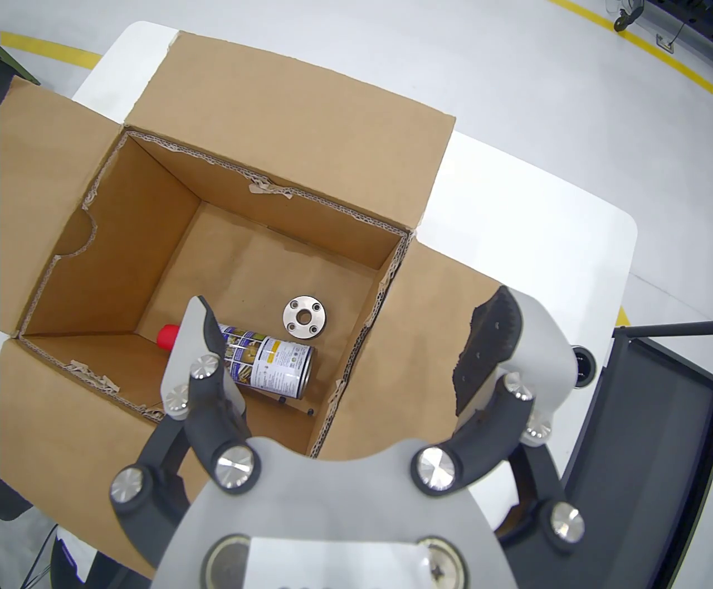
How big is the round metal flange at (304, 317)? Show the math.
Real span ≈ 5.6 cm
Opposite edges: (304, 295), (304, 338)
Span in the image = 338 - 295 = 43 px
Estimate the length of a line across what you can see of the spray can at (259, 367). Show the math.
Real span ≈ 6.2 cm
Opposite edges: (254, 388), (268, 336)
Span in the image = √((268 - 254)² + (388 - 336)²) = 54 px
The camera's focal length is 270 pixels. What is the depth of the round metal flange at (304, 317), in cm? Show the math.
Distance from the camera = focal length × real span / span in the image = 270 × 5.6 / 43 = 35.2 cm
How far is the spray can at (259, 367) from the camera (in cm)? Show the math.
Distance from the camera = focal length × real span / span in the image = 270 × 6.2 / 54 = 31.0 cm
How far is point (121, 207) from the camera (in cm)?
27.8
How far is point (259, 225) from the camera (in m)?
0.395
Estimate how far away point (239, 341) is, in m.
0.314
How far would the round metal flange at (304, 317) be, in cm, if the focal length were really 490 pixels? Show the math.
Distance from the camera = focal length × real span / span in the image = 490 × 5.6 / 43 = 63.8 cm
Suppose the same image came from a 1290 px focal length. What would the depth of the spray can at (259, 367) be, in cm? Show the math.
Distance from the camera = focal length × real span / span in the image = 1290 × 6.2 / 54 = 148.1 cm
